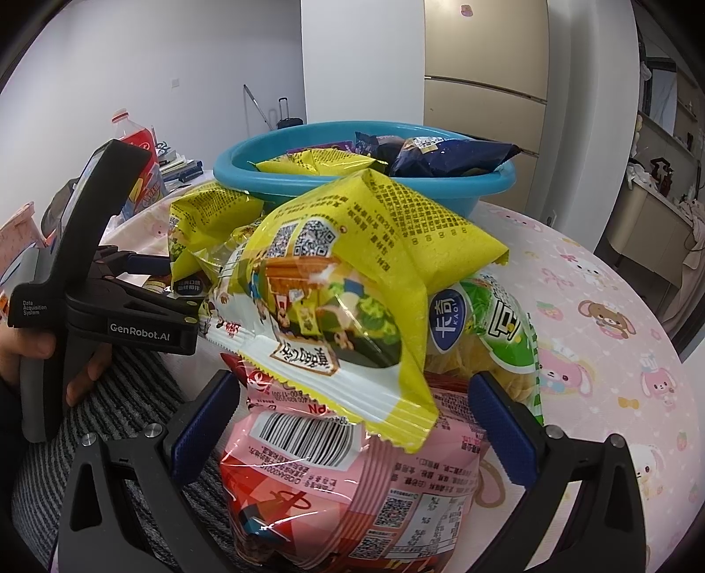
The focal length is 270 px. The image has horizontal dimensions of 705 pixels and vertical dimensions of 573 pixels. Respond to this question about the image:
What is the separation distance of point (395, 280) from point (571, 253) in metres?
0.361

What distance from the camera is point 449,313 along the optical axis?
0.417ft

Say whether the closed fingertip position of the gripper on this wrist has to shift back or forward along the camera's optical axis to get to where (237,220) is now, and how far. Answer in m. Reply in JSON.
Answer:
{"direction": "forward", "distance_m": 0.088}

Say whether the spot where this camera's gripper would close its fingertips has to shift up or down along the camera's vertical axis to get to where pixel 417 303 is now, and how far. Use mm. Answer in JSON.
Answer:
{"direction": "up", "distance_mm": 34}

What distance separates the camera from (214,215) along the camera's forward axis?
0.214m

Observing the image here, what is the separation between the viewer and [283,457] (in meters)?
0.064

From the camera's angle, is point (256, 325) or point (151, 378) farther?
point (151, 378)

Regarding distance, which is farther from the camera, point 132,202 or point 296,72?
point 296,72

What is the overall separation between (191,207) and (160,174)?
23.5cm

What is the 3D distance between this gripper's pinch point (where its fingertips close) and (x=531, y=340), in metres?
0.107

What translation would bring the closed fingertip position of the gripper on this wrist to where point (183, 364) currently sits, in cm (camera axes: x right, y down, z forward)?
(-12.7, 1.7, 4.4)

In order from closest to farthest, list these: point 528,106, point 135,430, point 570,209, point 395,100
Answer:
point 135,430 → point 528,106 → point 570,209 → point 395,100

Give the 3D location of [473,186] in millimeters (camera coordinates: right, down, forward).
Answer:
(88, -77, 167)

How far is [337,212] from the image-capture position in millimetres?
84

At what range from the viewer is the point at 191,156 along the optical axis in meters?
2.123

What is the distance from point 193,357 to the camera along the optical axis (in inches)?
7.05

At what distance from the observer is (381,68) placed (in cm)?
123.2

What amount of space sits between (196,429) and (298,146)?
0.416 metres

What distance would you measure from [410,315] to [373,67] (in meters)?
1.844

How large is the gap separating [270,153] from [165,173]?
35.1 cm

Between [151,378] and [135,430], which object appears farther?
[151,378]

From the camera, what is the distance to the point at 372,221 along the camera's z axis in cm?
8.5

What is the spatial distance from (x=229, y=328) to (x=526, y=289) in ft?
0.854

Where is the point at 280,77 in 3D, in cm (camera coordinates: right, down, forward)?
(-86.7, -273.3, 251.3)

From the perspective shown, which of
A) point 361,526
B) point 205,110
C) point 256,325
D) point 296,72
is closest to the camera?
point 361,526

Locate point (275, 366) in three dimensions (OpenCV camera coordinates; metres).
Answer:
(-0.024, 0.023, 0.082)

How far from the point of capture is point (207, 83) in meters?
1.820
